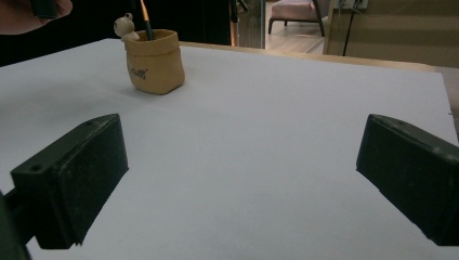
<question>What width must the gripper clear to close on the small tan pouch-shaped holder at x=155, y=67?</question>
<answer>7.5 cm</answer>
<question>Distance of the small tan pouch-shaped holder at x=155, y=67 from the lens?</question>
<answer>I'd estimate 32.0 cm.</answer>
